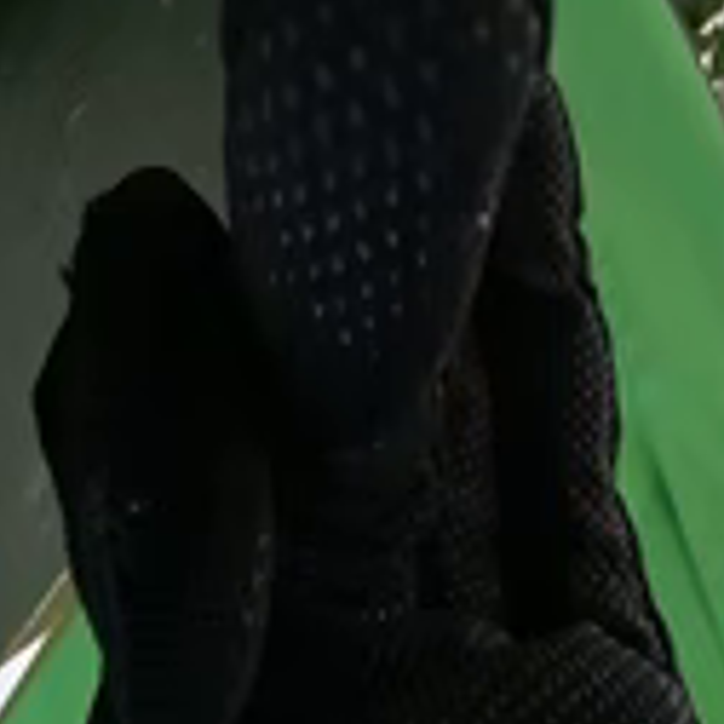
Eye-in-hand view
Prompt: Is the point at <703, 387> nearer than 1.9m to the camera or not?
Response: yes

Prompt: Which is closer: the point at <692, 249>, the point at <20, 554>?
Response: the point at <20, 554>

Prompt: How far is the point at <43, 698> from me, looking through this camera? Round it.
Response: 1.3m

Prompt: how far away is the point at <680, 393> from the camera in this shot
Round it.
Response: 1.3m

